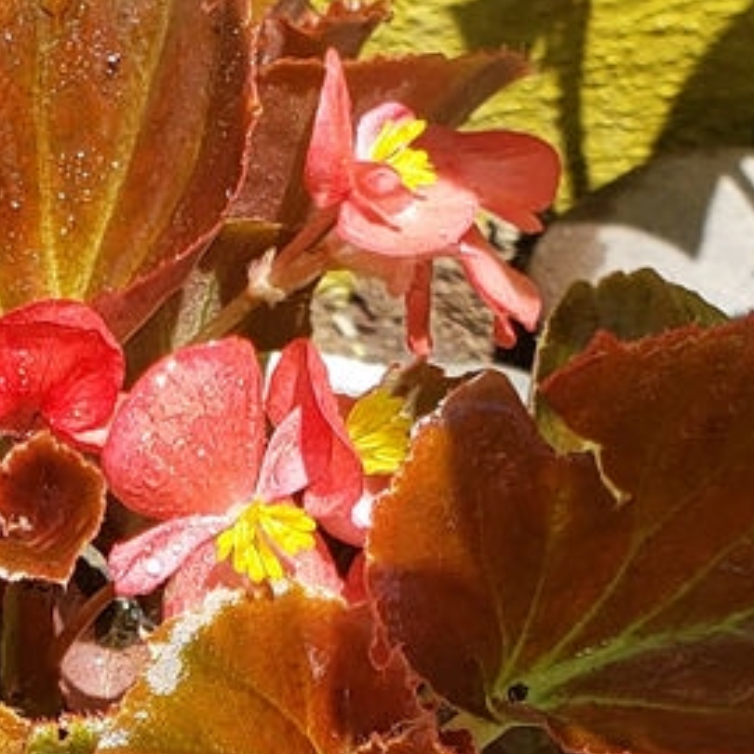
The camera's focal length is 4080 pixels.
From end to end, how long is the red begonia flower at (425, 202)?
3.6 cm

